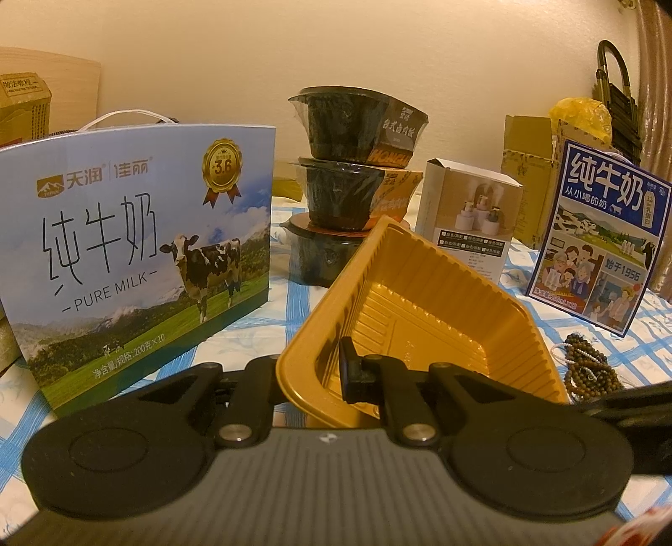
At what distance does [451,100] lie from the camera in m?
1.065

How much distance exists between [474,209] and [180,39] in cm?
119.4

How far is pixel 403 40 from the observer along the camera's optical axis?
37.61 inches

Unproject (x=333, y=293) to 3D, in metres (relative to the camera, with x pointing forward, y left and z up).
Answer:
(0.165, -0.004, -0.015)

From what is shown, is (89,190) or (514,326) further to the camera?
(514,326)

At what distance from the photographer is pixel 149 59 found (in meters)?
0.883

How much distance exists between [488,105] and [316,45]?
0.744 metres

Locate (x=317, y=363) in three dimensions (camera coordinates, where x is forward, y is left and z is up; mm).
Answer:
(120, 4, -39)

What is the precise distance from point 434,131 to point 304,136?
0.521 meters

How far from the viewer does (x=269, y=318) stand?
0.337m

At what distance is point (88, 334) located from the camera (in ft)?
0.561

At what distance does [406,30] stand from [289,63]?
48.0cm

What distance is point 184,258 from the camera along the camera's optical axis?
0.240 metres

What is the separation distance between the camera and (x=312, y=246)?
0.391 m

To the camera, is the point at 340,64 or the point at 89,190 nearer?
the point at 89,190

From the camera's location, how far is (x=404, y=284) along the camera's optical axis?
0.333 metres

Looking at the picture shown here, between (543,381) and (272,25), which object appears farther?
(272,25)
